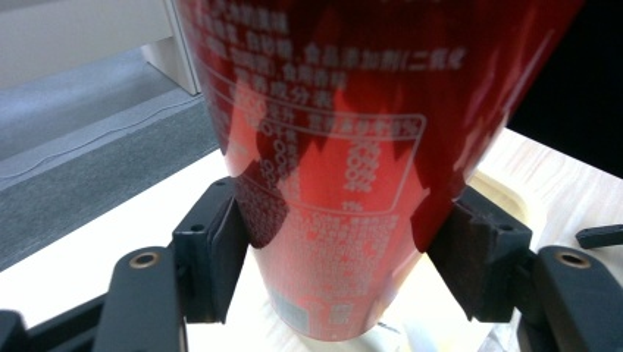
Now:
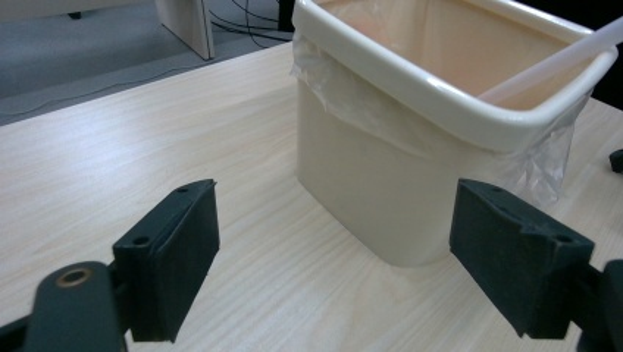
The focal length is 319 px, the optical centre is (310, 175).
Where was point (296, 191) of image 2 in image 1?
[271, 321]
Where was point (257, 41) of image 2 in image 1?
hidden
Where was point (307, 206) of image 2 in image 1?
[283, 338]
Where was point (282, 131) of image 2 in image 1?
hidden
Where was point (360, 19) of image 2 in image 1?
hidden
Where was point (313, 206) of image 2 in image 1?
[288, 337]
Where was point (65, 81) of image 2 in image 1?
[58, 135]
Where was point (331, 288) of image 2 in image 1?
out of view
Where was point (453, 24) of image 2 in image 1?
hidden
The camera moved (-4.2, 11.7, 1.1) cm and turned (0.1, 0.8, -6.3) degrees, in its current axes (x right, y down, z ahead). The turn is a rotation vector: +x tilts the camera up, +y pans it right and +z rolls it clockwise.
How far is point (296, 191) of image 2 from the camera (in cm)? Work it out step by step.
In image 1: (271, 321)
Lens distortion: small
Corrected for the turn = (271, 321) rotated by (-0.1, -0.8, 6.3) degrees = (251, 317)
Parallax in y = 317 - 191 = 126 px
Pixels from centre = 317 - 175 = 142 px
Depth = (focal length * move down - pixels from centre * move ahead) / parallax = (319 * 11.7 - 142 * 1.1) / 126 = (3732.3 - 156.2) / 126 = 3576.1 / 126 = 28.4 cm
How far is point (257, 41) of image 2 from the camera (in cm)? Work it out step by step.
In image 1: hidden, so can't triangulate
Estimated depth ~ 182.0 cm
